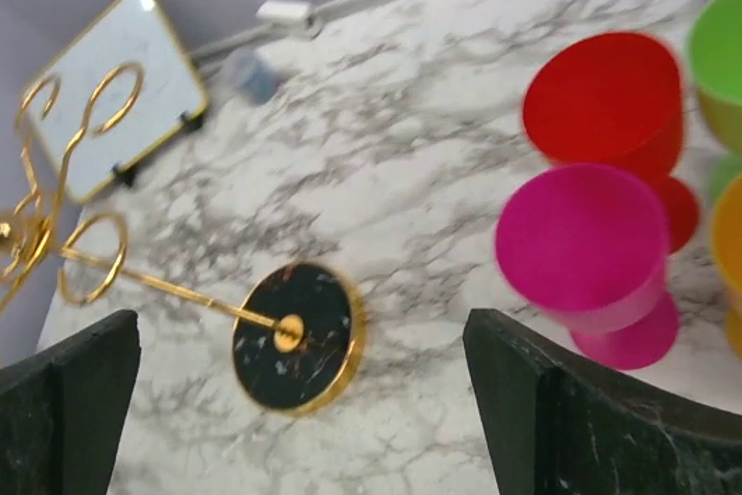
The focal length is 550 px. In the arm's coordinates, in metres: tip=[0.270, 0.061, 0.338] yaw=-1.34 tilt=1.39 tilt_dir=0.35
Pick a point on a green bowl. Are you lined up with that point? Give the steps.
Green bowl: at (731, 39)
Where the gripper would land, going straight down: (570, 443)
Error right in the image ≈ 0.149 m
Error up in the image ≈ 0.169 m
Image right, in the arm's axes = (cos(yaw), sin(yaw)) = (cos(-1.34), sin(-1.34)) = (0.229, -0.973)
Image up, in the arm's axes = (-sin(yaw), cos(yaw)) = (0.973, 0.229)
Move = error right × image right + error up × image up = 0.149 × (0.229, -0.973) + 0.169 × (0.973, 0.229) = (0.199, -0.106) m
New position = tip + move = (0.270, 0.061) + (0.199, -0.106) = (0.469, -0.045) m
Distance to move = √(0.199² + (-0.106)²) = 0.225 m
Lined up (within 0.02 m)? 0.225 ≥ 0.02, so no
